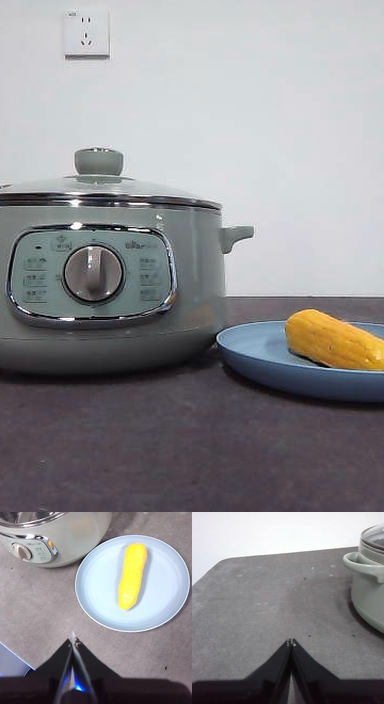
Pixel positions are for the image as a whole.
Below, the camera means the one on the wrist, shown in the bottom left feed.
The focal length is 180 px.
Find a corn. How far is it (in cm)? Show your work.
Position in the image: (132, 575)
Opposite edges: (125, 609), (138, 543)
Apparent size = sqrt((138 - 125)^2 + (609 - 543)^2) = 67 px
Real size: about 12.7 cm
Depth = focal length * real size / apparent size = 180 * 12.7 / 67 = 34.1 cm
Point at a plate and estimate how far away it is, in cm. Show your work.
Position in the image: (166, 603)
Opposite edges: (74, 583), (189, 583)
Apparent size = 189 - 74 = 115 px
Real size: about 19.9 cm
Depth = focal length * real size / apparent size = 180 * 19.9 / 115 = 31.1 cm
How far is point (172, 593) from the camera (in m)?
0.323
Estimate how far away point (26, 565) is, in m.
0.439
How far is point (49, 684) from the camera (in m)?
0.055
